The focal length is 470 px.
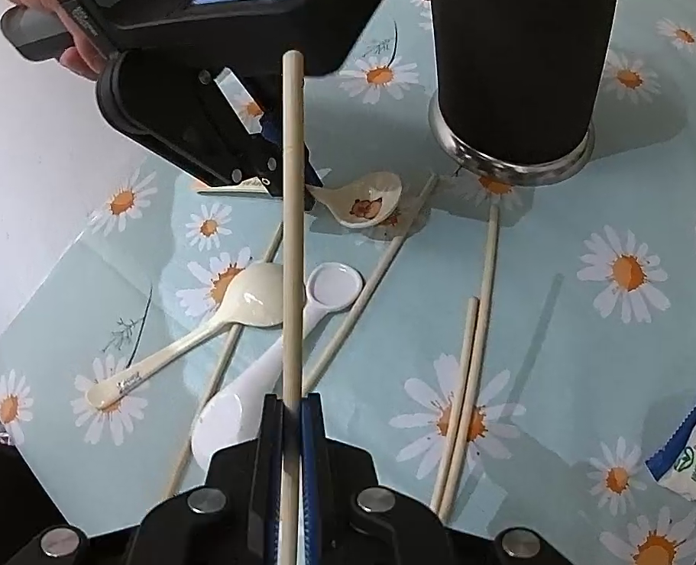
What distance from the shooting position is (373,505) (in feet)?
0.25

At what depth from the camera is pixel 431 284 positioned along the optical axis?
0.855 ft

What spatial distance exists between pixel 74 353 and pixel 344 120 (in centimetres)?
25.5

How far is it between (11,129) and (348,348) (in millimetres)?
1332

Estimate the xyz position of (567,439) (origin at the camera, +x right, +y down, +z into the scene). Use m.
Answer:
(0.113, 0.077, 0.210)

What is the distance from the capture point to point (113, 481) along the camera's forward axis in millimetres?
235

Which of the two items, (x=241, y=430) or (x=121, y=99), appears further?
(x=241, y=430)

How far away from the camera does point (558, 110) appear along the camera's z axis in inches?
9.24

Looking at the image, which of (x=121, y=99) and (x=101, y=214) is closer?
(x=121, y=99)

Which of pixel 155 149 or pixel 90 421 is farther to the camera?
pixel 90 421

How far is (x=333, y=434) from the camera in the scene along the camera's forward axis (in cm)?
23.2

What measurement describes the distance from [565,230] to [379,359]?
0.449 ft

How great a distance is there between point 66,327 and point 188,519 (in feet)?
0.93

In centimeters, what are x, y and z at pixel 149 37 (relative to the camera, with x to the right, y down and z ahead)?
(-7.3, -9.5, 15.0)

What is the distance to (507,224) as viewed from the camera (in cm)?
26.9

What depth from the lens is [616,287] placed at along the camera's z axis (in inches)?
9.42

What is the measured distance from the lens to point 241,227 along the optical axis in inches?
11.87

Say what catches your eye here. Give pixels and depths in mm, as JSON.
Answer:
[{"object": "single chopstick", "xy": [291, 246], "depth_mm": 113}]
